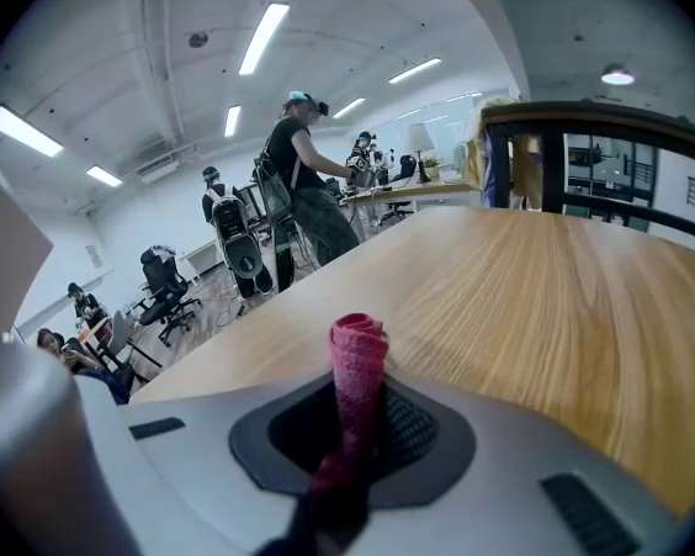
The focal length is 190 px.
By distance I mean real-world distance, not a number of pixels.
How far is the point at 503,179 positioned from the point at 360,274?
20.66 inches

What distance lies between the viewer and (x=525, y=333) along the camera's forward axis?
11.0 cm

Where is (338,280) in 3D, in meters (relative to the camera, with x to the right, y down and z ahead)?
(-0.014, 0.004, 0.282)

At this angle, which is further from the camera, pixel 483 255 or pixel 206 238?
pixel 206 238

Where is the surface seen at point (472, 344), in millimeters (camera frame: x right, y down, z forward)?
(99, 53, 124)

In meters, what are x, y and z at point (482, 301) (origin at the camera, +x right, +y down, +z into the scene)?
(0.133, 0.023, 0.157)

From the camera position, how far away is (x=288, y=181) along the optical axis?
3.152 ft

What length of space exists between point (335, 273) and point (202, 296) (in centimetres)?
332.9

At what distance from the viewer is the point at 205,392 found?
0.154 m

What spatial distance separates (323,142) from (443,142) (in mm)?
3440

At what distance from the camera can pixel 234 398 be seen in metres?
0.065

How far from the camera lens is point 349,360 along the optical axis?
8.2 cm

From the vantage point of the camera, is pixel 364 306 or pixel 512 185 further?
pixel 512 185

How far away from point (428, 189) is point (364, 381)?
105.3cm

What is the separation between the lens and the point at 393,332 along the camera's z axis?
16.5 cm

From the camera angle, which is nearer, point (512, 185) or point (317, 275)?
point (317, 275)

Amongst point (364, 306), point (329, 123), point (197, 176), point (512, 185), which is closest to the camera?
point (364, 306)

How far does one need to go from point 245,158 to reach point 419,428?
578.4 centimetres

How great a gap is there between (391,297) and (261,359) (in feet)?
0.523

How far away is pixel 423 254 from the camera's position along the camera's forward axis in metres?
0.273

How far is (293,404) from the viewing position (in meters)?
0.067

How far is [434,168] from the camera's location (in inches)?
44.66

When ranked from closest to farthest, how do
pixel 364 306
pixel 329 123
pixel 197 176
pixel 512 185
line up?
1. pixel 364 306
2. pixel 512 185
3. pixel 197 176
4. pixel 329 123
